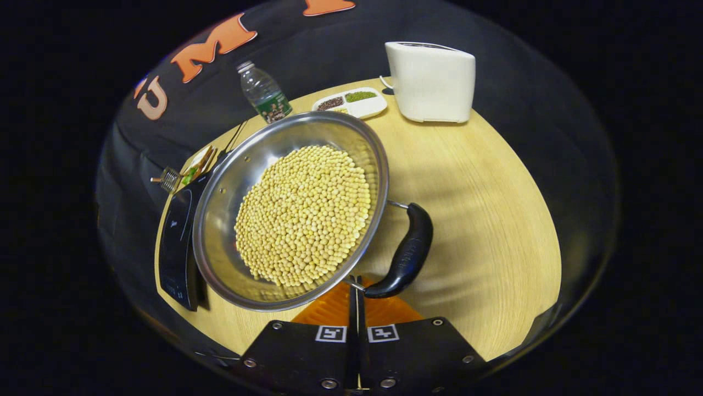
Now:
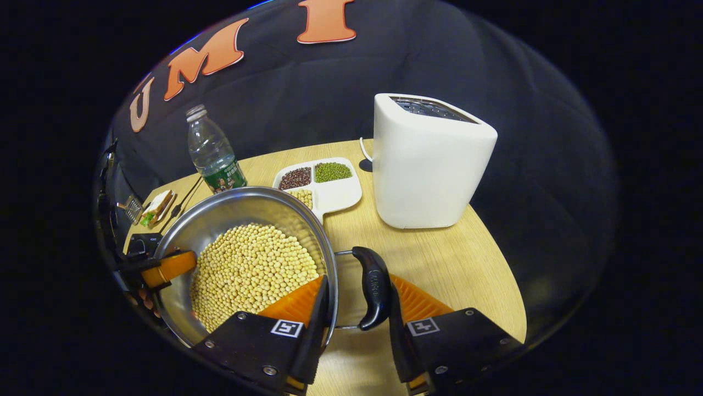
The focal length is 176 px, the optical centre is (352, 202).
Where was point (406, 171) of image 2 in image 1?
[414, 76]
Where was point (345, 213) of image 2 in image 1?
[376, 118]
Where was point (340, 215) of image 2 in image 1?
[372, 120]
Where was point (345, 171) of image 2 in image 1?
[370, 94]
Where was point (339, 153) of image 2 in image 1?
[363, 85]
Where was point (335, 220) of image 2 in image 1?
[370, 124]
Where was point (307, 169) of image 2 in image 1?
[339, 98]
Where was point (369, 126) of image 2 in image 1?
[385, 67]
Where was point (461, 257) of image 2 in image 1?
[475, 145]
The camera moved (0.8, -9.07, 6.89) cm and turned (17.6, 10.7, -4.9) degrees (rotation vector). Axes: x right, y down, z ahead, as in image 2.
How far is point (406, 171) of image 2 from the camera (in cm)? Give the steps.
In image 1: (414, 76)
Lens distortion: too large to triangulate
Depth by eye: about 15.8 cm
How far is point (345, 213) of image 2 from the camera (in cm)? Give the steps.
In image 1: (376, 118)
Lens distortion: too large to triangulate
Depth by eye: about 25.8 cm
